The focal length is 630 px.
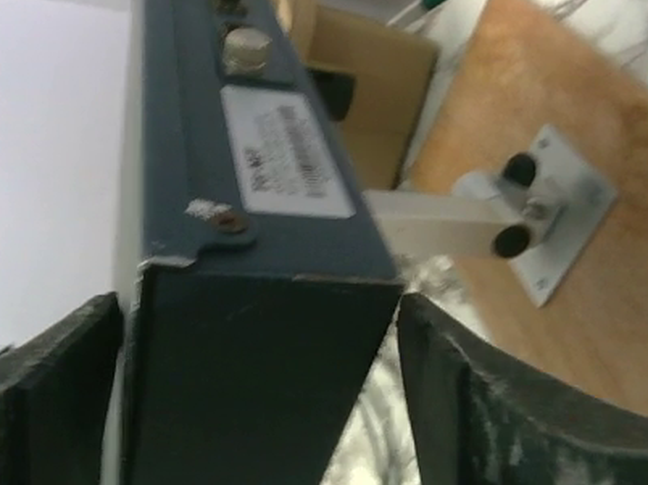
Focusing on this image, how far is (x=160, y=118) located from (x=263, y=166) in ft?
0.08

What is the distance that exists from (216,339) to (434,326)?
1.61 inches

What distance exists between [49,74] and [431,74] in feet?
1.86

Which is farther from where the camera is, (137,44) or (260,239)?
(137,44)

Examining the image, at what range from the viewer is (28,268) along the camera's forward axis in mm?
907

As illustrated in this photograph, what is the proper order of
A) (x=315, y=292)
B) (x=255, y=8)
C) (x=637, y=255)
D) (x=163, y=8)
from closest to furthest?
1. (x=315, y=292)
2. (x=163, y=8)
3. (x=255, y=8)
4. (x=637, y=255)

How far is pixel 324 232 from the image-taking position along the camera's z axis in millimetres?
111

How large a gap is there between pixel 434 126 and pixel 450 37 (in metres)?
0.10

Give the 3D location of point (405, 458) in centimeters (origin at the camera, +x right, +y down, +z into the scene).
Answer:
(8.2, 22.0, 65.5)

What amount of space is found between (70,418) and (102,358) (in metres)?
0.02

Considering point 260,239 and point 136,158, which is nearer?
point 260,239

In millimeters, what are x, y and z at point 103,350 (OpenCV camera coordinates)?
(-44, 21, 124)

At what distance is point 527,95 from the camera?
517mm

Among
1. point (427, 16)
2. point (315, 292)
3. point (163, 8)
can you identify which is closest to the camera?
point (315, 292)

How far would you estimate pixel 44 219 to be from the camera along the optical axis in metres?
0.91

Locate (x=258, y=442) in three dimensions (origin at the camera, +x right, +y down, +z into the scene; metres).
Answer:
(-0.013, 0.039, 0.123)

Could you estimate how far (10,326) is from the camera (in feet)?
2.96

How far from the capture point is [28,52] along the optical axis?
89.4cm

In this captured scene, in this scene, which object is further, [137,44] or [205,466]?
[137,44]

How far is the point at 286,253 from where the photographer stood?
103 millimetres

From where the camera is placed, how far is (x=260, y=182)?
11.8 centimetres

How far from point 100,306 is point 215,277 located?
4.8 centimetres

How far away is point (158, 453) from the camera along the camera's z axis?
0.12 m
